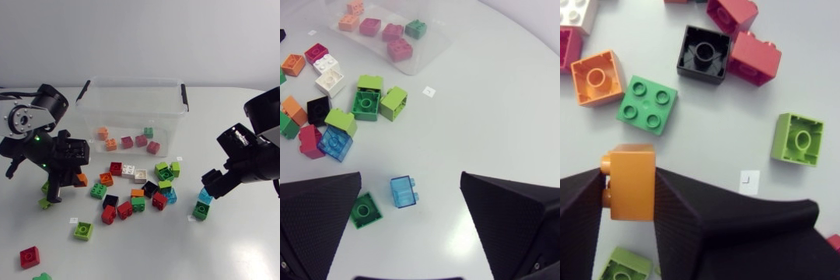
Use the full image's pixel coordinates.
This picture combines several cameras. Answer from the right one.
quick q: the orange brick at (x=631, y=171) farther from cam than the lime brick at (x=623, y=271)? Write 1 for yes and 0 for no. 0
Measure the surface at (x=682, y=170) to the orange brick at (x=631, y=171), straight line. Use a full sentence. As the crow flies, the surface at (x=682, y=170) to the orange brick at (x=631, y=171) is 70 mm.
From the camera, how far is the surface at (x=675, y=119)? Use a full sentence. The camera's distance to the surface at (x=675, y=119) comes out to 164 mm.
Could you tell me how far apart the lime brick at (x=623, y=271) and the surface at (x=730, y=88) really are? Use a full sentence. The distance of the lime brick at (x=623, y=271) from the surface at (x=730, y=88) is about 156 mm.
Let me know whether the surface at (x=701, y=37) is farther from the camera than 70 mm. Write 1 for yes and 0 for no. 1
I need the actual distance from the surface at (x=701, y=37) to the surface at (x=788, y=168), not the on-screen one. Use a full sentence. distance from the surface at (x=701, y=37) to the surface at (x=788, y=168) is roughly 117 mm
